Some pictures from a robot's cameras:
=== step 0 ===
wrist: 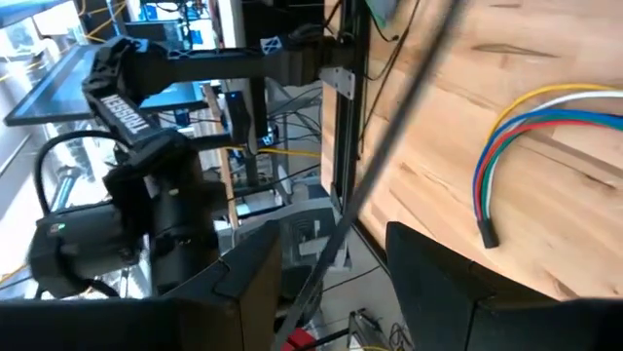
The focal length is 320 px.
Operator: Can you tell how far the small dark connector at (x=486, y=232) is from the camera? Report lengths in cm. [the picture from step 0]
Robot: 38.6 centimetres.
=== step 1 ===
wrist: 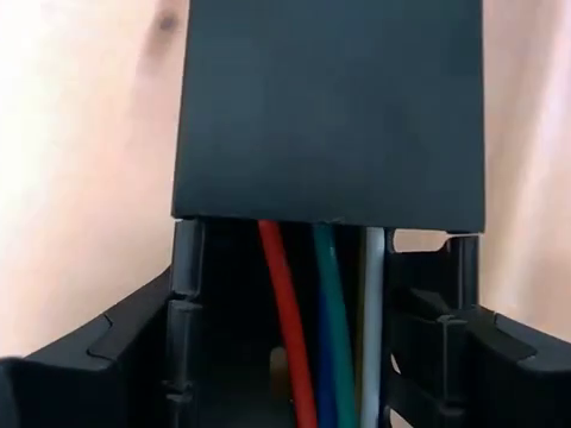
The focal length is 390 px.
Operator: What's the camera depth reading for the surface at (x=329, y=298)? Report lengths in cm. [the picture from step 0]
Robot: 403.2 centimetres.
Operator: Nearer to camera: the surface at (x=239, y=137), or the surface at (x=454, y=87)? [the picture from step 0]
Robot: The surface at (x=454, y=87).
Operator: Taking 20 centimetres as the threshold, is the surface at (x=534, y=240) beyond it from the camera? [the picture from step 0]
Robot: Yep.
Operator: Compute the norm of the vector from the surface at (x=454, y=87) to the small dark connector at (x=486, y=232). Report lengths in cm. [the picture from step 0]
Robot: 18.6 centimetres.
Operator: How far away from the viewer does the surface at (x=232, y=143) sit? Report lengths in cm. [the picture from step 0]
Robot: 105.7 centimetres.
